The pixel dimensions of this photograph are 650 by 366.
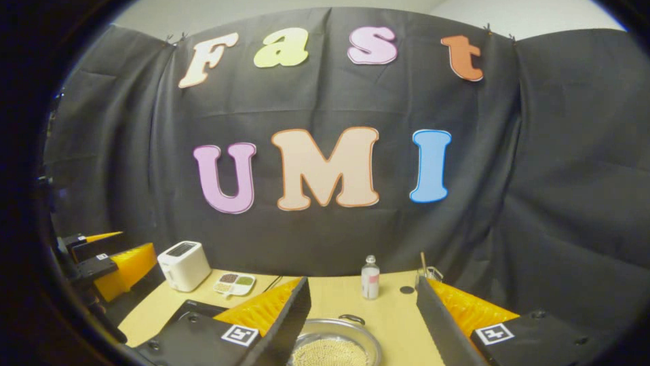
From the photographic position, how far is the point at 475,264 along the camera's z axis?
2.619ft

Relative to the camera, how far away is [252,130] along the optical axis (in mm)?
803

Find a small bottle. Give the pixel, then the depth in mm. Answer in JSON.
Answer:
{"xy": [370, 278], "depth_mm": 647}

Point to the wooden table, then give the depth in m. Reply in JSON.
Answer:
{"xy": [397, 346], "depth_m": 0.406}

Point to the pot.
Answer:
[332, 359]

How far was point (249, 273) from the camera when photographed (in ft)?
2.812

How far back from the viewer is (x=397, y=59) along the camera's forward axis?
2.442 ft

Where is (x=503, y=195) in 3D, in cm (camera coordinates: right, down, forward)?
(82.2, 6.5, 75.7)

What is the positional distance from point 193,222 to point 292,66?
0.867 metres

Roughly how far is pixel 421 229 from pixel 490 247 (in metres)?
0.412

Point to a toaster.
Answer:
(184, 265)

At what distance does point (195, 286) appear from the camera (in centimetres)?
67.3

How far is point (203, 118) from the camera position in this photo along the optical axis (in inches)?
32.03

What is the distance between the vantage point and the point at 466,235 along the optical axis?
2.627 feet

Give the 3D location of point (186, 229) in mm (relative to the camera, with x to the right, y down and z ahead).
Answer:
(-669, 237, 854)

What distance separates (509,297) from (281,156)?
4.084ft

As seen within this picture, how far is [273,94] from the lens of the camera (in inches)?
31.10

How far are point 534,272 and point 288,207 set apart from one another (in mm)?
1074

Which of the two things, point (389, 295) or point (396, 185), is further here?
point (396, 185)

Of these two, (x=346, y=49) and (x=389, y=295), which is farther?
(x=346, y=49)

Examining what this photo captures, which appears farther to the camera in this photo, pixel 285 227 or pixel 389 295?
pixel 285 227
